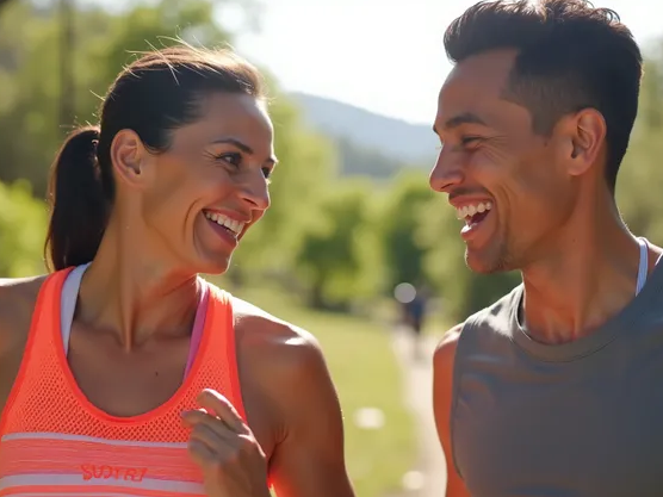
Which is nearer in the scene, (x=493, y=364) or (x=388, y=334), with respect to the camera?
(x=493, y=364)

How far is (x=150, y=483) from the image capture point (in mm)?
2956

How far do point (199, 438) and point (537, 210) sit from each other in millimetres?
888

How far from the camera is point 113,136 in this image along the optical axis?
3.32m

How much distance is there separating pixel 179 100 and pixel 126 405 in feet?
2.43

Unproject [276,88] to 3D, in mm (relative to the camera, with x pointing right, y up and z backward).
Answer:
(-1666, 4801, -39470)

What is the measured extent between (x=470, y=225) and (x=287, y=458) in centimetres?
71

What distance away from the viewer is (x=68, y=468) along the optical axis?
3.00 metres

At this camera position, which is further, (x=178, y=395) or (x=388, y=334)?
(x=388, y=334)

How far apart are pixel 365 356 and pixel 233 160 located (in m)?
22.6

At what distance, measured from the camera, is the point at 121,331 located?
3281mm

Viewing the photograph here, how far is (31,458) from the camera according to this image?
3.03 m

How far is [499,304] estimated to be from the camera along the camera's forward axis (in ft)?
10.2

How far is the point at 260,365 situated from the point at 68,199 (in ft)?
2.69

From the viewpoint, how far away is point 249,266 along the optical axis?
156ft

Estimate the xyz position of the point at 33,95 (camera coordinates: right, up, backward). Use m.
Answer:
(-8.10, 4.16, -35.87)

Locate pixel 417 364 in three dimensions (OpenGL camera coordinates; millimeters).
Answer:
(1713, -2291, -25976)

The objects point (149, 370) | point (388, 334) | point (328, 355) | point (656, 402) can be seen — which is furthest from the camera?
point (388, 334)

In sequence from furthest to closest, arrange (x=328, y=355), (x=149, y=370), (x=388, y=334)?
(x=388, y=334) > (x=328, y=355) > (x=149, y=370)

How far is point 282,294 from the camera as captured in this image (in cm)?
6716

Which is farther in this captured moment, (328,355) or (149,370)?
(328,355)

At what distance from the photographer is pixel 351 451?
11645 millimetres

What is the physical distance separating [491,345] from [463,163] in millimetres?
427
